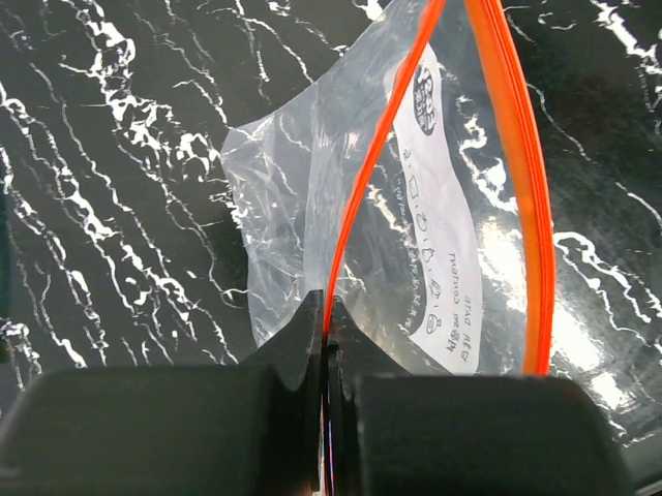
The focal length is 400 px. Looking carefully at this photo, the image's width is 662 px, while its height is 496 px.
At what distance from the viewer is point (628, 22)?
0.844 feet

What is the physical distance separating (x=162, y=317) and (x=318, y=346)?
0.32m

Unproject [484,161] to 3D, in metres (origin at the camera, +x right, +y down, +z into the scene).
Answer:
(0.106, -0.063, 0.279)

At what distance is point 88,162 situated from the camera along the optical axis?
0.39m

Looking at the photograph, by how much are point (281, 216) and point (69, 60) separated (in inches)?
10.85

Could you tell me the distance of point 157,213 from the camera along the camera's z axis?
1.216 feet

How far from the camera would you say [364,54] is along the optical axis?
306mm

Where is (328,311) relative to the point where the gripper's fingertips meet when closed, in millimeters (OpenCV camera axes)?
(1, -1, -28)

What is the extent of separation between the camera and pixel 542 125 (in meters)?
0.28

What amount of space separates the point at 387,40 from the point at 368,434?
0.32 metres

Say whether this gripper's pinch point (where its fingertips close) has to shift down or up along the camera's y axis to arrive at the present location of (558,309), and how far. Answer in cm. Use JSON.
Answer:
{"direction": "down", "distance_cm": 2.1}

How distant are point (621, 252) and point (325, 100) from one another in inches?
9.31

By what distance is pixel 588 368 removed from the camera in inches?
10.80

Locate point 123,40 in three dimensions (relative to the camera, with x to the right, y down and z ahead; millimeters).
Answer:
(-195, -197, 373)

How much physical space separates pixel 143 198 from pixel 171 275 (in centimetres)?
7.7

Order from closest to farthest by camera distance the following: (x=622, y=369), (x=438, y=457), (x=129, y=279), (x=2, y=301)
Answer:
(x=438, y=457), (x=622, y=369), (x=129, y=279), (x=2, y=301)

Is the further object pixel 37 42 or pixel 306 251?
pixel 37 42

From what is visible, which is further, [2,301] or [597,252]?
[2,301]

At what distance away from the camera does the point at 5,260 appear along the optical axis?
0.43 meters

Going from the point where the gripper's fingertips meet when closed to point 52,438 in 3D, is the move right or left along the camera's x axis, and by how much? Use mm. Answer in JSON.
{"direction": "left", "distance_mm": 19}

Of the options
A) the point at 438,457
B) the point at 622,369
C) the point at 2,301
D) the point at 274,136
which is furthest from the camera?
the point at 2,301

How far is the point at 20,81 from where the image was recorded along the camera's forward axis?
0.41 metres

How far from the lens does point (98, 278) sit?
1.296 ft

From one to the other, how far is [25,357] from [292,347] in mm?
477

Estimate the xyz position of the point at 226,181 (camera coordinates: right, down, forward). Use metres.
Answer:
(-0.092, -0.061, 0.348)

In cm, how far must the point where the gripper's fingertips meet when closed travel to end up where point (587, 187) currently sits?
21.9
